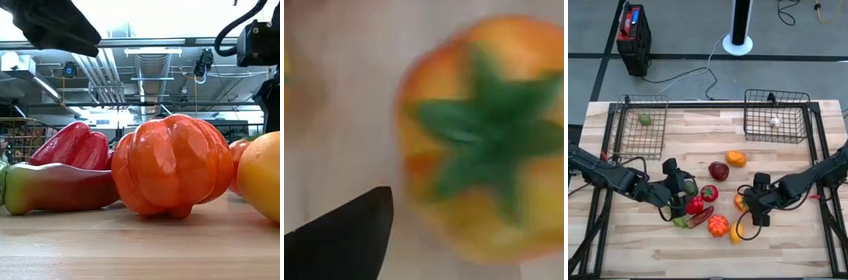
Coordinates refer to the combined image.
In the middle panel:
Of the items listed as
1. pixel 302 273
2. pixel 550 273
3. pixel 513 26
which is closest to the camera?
pixel 302 273

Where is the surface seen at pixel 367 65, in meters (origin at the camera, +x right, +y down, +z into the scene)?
(-0.024, -0.033, 0.161)

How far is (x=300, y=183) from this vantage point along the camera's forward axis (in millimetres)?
161

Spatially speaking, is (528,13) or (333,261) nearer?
(333,261)

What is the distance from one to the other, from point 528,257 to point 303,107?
0.115 meters

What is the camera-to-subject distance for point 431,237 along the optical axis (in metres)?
0.153

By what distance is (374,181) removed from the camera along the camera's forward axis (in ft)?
0.516

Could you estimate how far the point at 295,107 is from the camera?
163mm

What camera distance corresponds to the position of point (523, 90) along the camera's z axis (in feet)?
0.290

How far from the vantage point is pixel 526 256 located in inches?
3.78

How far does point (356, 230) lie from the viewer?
0.280 feet

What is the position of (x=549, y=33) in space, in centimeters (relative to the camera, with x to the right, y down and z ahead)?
(3.6, -3.0, 9.6)

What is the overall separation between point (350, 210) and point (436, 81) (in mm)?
39

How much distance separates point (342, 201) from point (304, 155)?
2.6cm

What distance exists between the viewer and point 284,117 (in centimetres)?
16.3

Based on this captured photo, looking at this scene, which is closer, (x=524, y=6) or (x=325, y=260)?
(x=325, y=260)
